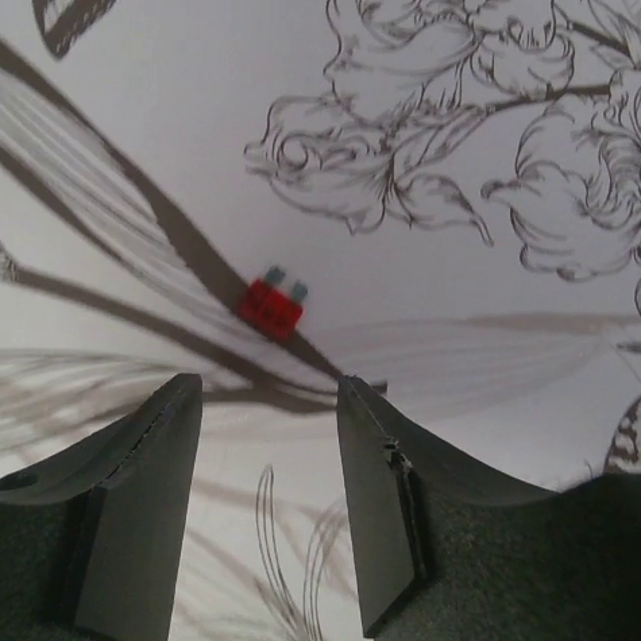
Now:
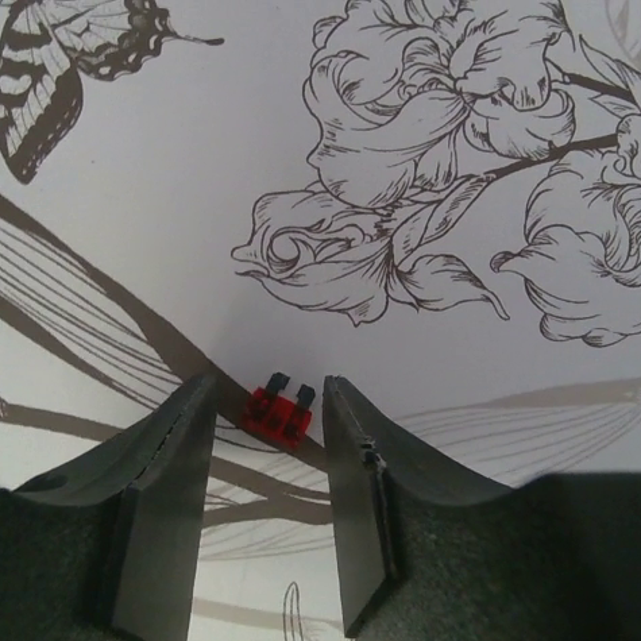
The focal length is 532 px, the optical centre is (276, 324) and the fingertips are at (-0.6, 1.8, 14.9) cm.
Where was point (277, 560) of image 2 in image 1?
[256, 443]
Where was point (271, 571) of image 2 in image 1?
[250, 452]
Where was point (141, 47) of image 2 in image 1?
out of view
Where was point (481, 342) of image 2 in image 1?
[464, 262]
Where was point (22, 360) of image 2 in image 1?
[38, 228]
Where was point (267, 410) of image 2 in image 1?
[262, 302]
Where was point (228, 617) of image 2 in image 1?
[206, 493]
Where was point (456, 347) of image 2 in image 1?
[442, 264]
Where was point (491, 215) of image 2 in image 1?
[487, 145]
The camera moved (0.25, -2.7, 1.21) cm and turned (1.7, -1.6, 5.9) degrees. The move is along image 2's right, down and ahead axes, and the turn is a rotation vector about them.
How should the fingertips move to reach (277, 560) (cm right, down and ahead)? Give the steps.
In image 1: (256, 443)
Lens distortion: small
Without the rotation = (256, 443) rotated by (-1.7, 1.6, -5.9) degrees = (284, 460)
Shift in y = 460 - 560 = -100 px
Pixels from centre = 460 - 324 = 136 px
Depth = (focal length × move down - pixels from centre × move ahead) / shift = (532 × (-2.7) - 136 × 1.21) / (-100) = (-1436.4 - 164.56) / (-100) = -1600.96 / (-100) = 16.0 cm
Right of the camera = (x - centre x) × depth / focal length = (277 - 276) × 16.0 / 532 = 0.0 cm
Down from the camera = (y - centre y) × depth / focal length = (560 - 324) × 16.0 / 532 = 7.1 cm
Offset = (right, down, depth) - fingertips = (0.0, 7.1, 16.0) - (-0.6, 1.8, 14.9) = (0.6, 5.3, 1.1) cm
Between the fingers? no
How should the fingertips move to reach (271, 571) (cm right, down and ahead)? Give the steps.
In image 1: (250, 452)
Lens distortion: small
Without the rotation = (250, 452) rotated by (-1.7, 1.6, -5.9) degrees = (279, 470)
Shift in y = 470 - 571 = -101 px
Pixels from centre = 470 - 324 = 146 px
Depth = (focal length × move down - pixels from centre × move ahead) / shift = (532 × (-2.7) - 146 × 1.21) / (-101) = (-1436.4 - 176.66) / (-101) = -1613.06 / (-101) = 16.0 cm
Right of the camera = (x - centre x) × depth / focal length = (271 - 276) × 16.0 / 532 = -0.2 cm
Down from the camera = (y - centre y) × depth / focal length = (571 - 324) × 16.0 / 532 = 7.4 cm
Offset = (right, down, depth) - fingertips = (-0.2, 7.4, 16.0) - (-0.6, 1.8, 14.9) = (0.4, 5.6, 1.1) cm
Between the fingers? no
